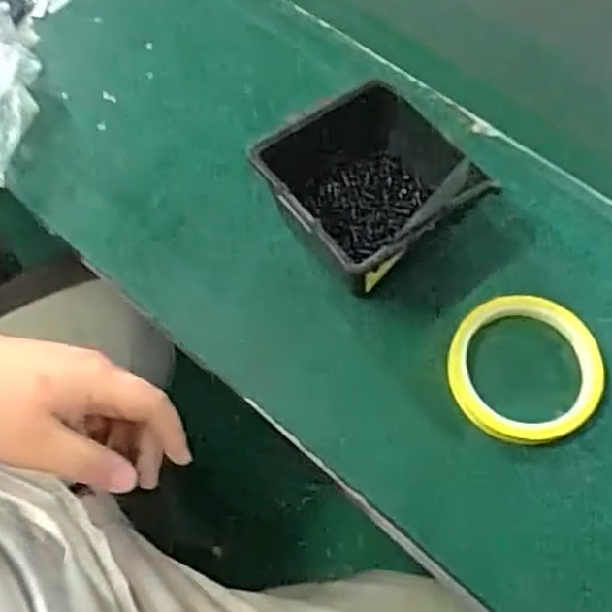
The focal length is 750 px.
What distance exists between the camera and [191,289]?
0.512 m

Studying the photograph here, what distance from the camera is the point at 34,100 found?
588 mm

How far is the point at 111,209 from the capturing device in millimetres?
540

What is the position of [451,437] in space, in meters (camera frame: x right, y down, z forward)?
(0.088, 0.080, 0.458)

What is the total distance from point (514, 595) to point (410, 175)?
0.277 meters

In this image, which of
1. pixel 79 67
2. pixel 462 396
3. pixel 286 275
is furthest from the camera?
pixel 79 67

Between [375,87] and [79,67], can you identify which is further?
[79,67]

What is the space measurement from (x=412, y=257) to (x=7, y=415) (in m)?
0.272

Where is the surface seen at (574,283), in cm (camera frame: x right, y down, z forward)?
(18.6, -1.6, 51.8)

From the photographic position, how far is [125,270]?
20.39 inches

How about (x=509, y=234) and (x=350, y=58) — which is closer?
(x=509, y=234)

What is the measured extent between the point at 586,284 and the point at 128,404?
31.5cm

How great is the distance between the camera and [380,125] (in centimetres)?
52.1

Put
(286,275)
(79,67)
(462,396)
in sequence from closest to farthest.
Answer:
(462,396) → (286,275) → (79,67)

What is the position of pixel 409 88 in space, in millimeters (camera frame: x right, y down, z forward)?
(84, -176, 599)

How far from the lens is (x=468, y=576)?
42.5cm

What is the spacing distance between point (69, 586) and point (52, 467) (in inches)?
3.81

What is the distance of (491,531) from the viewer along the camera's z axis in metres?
0.434

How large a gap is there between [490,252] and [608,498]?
174mm

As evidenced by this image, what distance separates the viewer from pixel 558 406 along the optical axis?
17.97 inches

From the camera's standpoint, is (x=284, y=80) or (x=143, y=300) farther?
(x=284, y=80)

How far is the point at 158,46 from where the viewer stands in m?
0.615

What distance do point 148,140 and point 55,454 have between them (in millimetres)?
261
